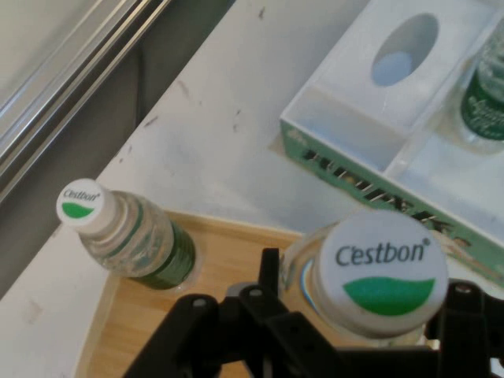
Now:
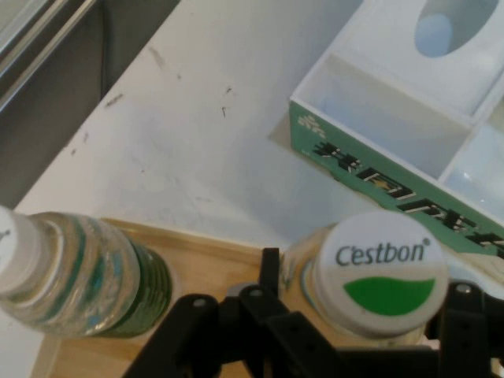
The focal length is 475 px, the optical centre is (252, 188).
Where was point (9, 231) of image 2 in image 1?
[99, 194]
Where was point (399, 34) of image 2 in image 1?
[360, 69]
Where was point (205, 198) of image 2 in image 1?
[220, 194]
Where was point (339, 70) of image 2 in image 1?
[317, 96]
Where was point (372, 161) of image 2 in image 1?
[341, 162]
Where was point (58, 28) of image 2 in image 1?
[106, 65]
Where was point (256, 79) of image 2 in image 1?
[260, 103]
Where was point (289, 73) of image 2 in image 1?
[285, 98]
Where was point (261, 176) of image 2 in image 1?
[263, 177]
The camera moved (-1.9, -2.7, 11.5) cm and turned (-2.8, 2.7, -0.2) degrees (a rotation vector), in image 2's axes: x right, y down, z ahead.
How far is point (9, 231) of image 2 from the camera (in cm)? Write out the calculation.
Match in image 1: (99, 194)
Lens distortion: small
Without the rotation = (99, 194) rotated by (2.8, -2.7, 0.2) degrees = (74, 170)
Parallax in x = 74 − 9 = 65 px
Pixels from centre = 74 − 252 = -178 px
Depth = (focal length × move right − pixels from centre × move ahead) ÷ parallax = (475 × (-1.9) − (-178) × 11.5) ÷ 65 = (-902.5 − (-2047)) ÷ 65 = 1144.5 ÷ 65 = 17.6 cm
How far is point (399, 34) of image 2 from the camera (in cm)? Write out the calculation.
Match in image 1: (360, 69)
Lens distortion: small
Without the rotation = (360, 69) rotated by (2.8, -2.7, 0.2) degrees = (338, 46)
Parallax in x = 338 − 399 = -61 px
Pixels from centre = 338 − 252 = 86 px
Depth = (focal length × move right − pixels from centre × move ahead) ÷ parallax = (475 × (-1.9) − 86 × 11.5) ÷ (-61) = (-902.5 − 989) ÷ (-61) = -1891.5 ÷ (-61) = 31.0 cm
